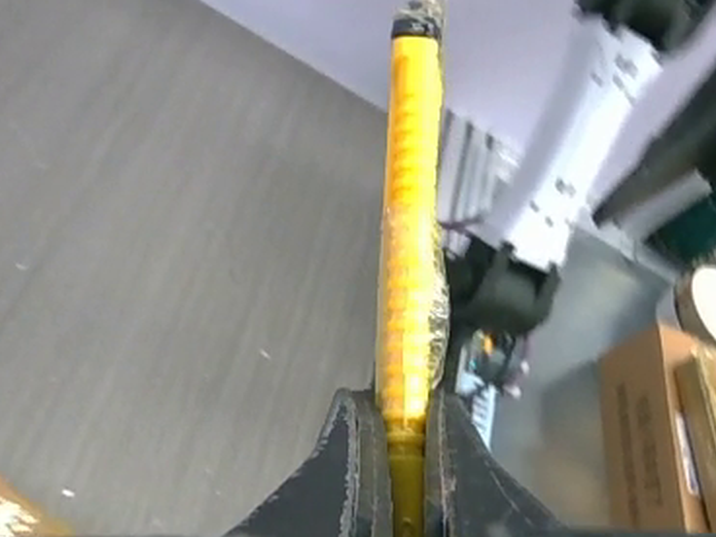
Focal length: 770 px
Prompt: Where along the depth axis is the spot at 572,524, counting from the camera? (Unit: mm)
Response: 687 mm

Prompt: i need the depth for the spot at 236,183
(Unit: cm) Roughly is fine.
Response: 72 cm

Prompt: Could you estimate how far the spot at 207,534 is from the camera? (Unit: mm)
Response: 542 mm

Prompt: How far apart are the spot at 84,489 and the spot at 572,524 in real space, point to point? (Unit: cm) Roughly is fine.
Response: 43 cm

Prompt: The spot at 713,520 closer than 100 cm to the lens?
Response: yes

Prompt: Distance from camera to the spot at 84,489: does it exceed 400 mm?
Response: yes

